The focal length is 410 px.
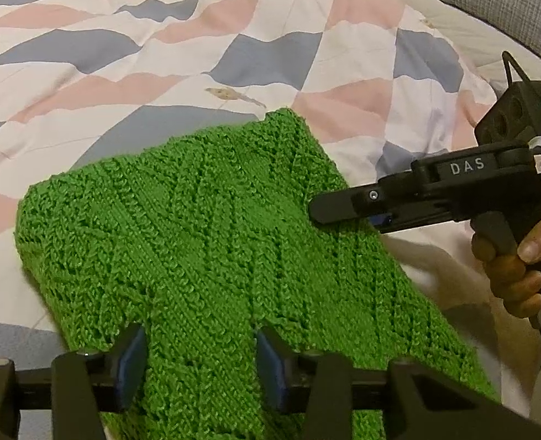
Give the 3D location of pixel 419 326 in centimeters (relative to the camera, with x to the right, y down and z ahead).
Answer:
(8.6, 5.9, 21.8)

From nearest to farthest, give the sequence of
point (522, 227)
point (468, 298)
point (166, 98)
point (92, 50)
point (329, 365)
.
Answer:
1. point (329, 365)
2. point (522, 227)
3. point (468, 298)
4. point (166, 98)
5. point (92, 50)

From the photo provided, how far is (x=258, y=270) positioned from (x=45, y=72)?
1.224 ft

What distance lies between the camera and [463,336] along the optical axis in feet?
0.92

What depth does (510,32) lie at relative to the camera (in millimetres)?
836

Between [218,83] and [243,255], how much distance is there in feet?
1.07

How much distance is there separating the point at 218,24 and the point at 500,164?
0.52 m

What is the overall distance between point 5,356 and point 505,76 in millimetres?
1056

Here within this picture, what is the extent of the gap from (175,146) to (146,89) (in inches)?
8.71

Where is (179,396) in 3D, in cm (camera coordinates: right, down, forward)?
(-3.4, 6.8, 14.7)

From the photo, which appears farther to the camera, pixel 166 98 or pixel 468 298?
pixel 166 98

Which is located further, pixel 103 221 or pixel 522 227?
pixel 522 227

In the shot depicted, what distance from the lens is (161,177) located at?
21.4 centimetres

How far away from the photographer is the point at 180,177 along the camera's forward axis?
0.719ft

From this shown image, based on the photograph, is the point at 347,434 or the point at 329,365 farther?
the point at 329,365

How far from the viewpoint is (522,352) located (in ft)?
0.98

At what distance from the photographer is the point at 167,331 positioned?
0.538ft

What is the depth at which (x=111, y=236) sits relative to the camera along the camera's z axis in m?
0.18

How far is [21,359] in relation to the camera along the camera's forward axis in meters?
0.17

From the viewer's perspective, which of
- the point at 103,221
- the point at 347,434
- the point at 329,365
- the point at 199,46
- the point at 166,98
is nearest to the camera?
the point at 347,434

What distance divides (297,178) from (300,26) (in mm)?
435

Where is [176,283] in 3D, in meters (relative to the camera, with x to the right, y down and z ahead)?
(-0.042, 0.028, 0.179)

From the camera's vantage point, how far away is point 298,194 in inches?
9.95
